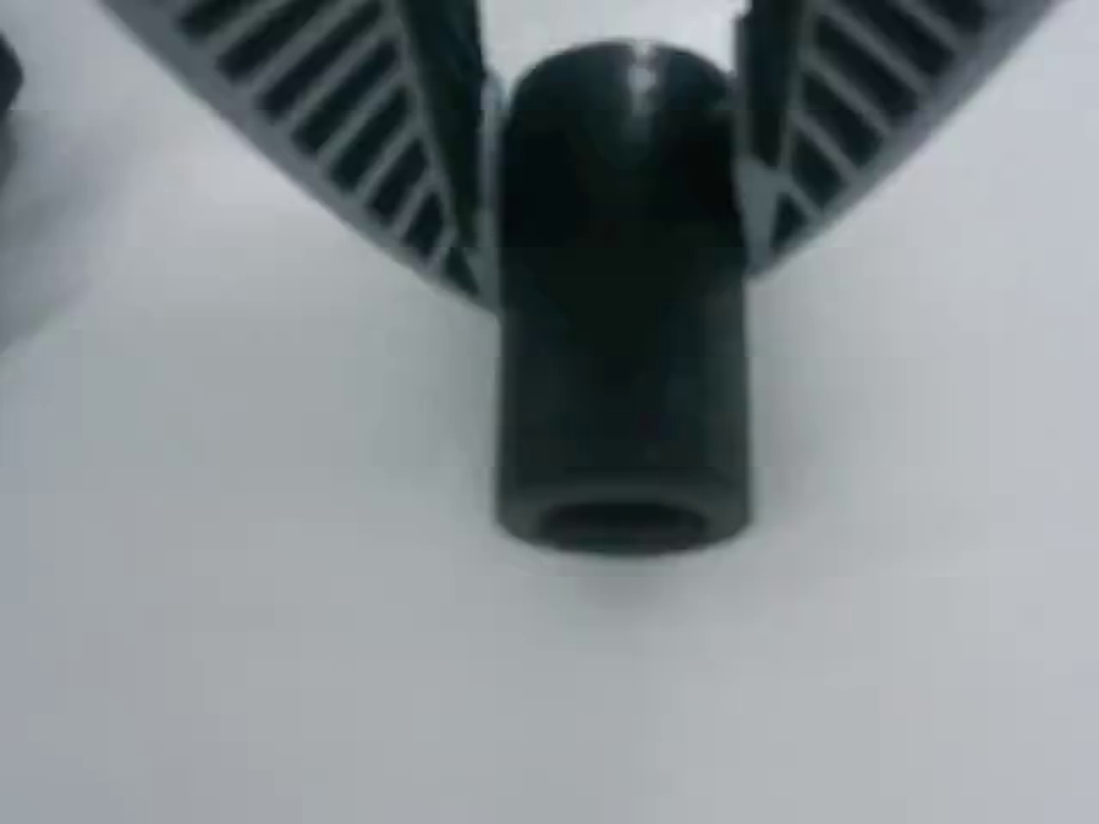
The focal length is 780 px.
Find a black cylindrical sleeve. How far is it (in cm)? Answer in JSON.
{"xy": [622, 380], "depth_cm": 8.0}
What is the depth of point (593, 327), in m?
0.08
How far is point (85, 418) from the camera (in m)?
0.14
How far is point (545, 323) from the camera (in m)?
0.09
